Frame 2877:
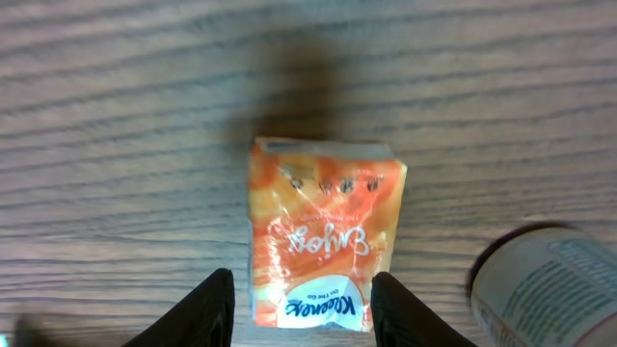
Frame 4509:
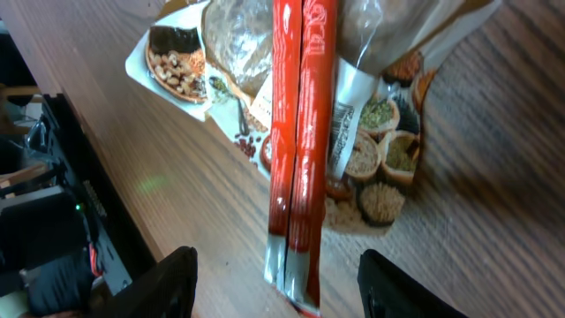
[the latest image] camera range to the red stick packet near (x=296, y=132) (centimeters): 8.7
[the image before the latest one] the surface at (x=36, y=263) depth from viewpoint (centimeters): 13.9
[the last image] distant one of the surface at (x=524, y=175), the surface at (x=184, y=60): surface at (x=184, y=60)
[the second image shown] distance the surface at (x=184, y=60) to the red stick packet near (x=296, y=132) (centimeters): 8.6
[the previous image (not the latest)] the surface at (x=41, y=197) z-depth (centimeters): 12.8
